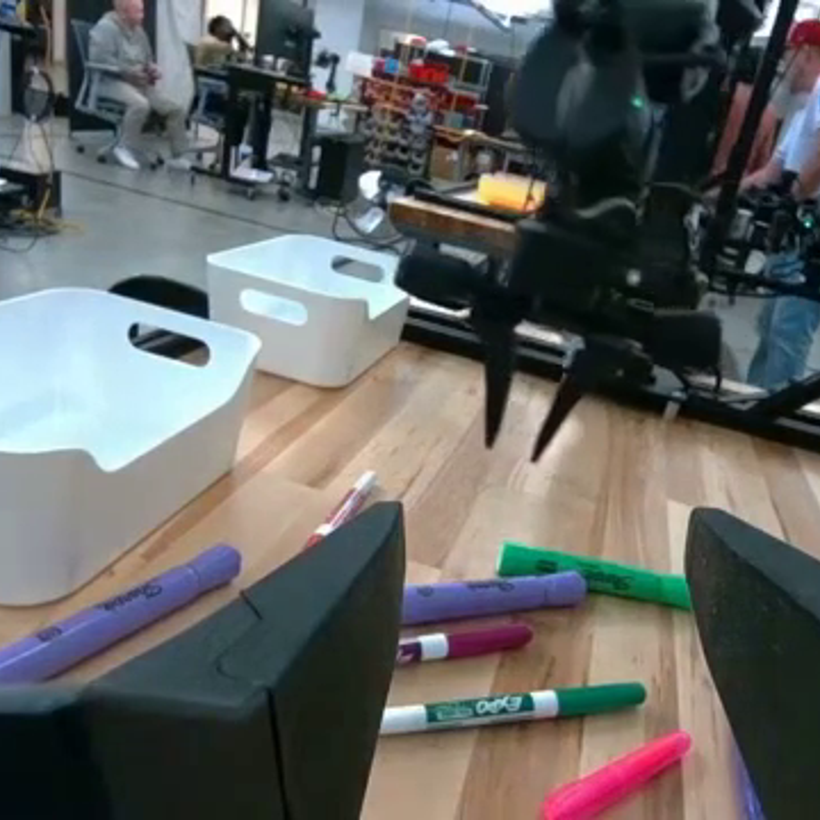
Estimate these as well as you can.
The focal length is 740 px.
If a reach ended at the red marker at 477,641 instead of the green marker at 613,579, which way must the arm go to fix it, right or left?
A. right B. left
A. right
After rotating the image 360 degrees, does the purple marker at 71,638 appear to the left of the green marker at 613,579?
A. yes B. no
A. yes
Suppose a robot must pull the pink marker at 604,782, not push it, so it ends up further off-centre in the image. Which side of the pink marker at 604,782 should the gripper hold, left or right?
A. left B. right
B. right
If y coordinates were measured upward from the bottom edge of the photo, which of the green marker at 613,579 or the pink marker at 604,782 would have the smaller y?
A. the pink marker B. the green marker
A. the pink marker
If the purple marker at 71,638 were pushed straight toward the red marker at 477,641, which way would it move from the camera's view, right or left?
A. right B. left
A. right
